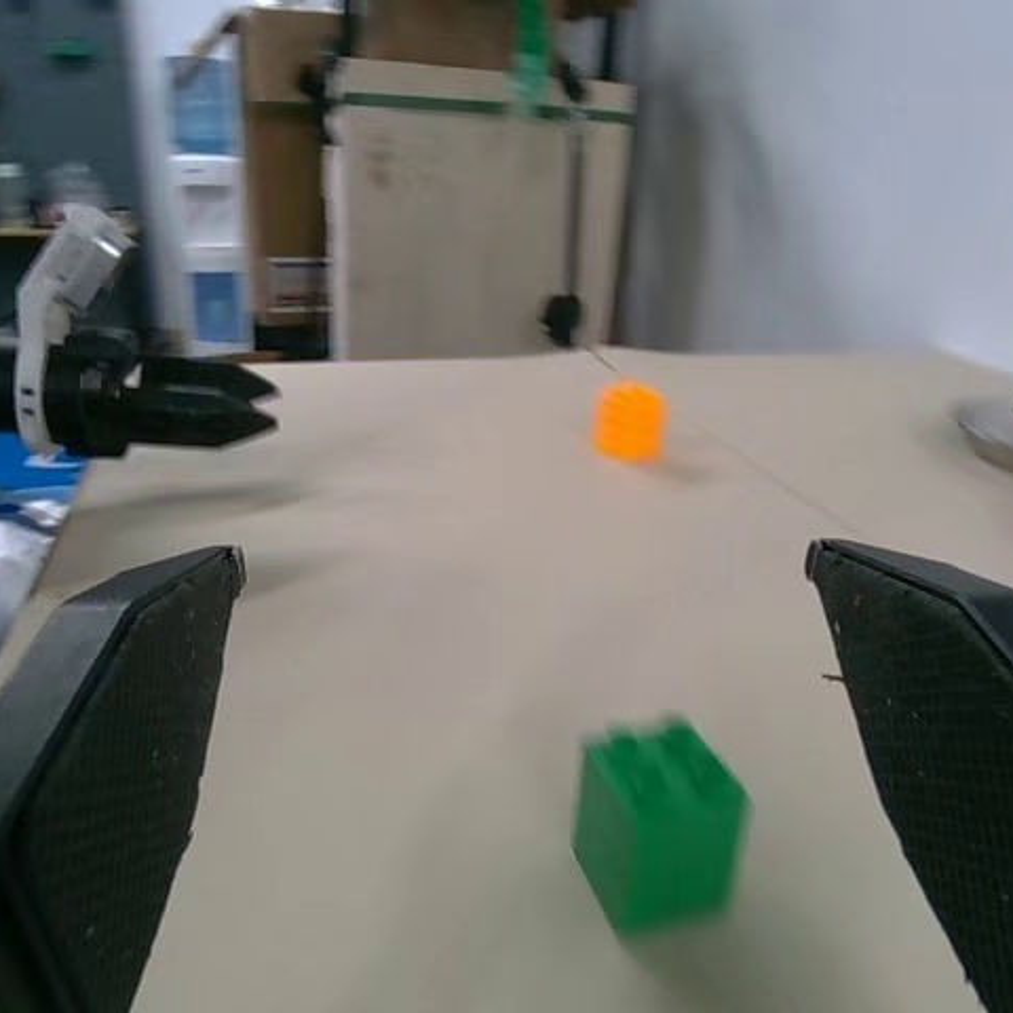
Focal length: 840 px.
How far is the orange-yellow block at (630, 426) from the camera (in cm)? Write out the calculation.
Real size ≈ 5.1 cm
Edges: (628, 462), (633, 382)
Size in the image = sqrt((633 - 628)^2 + (462 - 382)^2) = 80 px
Depth = focal length * real size / size in the image = 840 * 5.1 / 80 = 53.5 cm
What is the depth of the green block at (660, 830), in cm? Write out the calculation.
Real size ≈ 5.2 cm
Edges: (640, 728), (679, 922)
Size in the image = sqrt((679 - 640)^2 + (922 - 728)^2) = 198 px
Depth = focal length * real size / size in the image = 840 * 5.2 / 198 = 22.1 cm
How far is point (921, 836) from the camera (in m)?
0.079
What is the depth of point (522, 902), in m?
0.225
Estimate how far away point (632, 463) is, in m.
0.533
